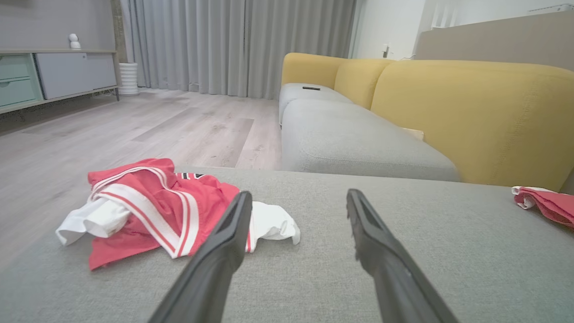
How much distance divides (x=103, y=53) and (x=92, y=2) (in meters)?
0.83

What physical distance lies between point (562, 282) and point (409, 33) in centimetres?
209.4

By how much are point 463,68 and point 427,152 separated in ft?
1.28

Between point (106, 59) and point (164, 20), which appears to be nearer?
point (106, 59)

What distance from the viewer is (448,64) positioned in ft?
3.42

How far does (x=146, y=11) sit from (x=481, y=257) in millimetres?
4394

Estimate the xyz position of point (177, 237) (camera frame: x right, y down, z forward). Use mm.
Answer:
(-129, 90, 289)

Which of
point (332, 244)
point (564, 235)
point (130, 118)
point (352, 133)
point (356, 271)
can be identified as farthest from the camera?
point (130, 118)

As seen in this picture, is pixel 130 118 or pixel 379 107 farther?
pixel 130 118

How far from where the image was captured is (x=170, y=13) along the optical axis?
3.46 m

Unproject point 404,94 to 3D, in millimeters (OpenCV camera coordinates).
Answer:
(633, -361, 1303)

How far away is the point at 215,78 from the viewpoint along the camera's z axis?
3.78 meters

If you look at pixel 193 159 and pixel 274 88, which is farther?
pixel 274 88

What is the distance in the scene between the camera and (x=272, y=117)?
2.71 m

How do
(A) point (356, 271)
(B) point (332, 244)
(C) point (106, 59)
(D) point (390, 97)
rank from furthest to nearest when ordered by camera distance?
1. (C) point (106, 59)
2. (D) point (390, 97)
3. (B) point (332, 244)
4. (A) point (356, 271)

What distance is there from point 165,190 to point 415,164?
2.366 ft

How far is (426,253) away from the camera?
0.30 m

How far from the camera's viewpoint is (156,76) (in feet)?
12.31

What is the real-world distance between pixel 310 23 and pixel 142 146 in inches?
116.63

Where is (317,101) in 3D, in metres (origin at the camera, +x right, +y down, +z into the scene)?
(0.191, -0.377, 1.558)

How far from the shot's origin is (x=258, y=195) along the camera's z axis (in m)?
0.41

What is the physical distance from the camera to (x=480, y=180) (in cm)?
75.9

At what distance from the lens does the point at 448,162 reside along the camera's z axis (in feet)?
2.69
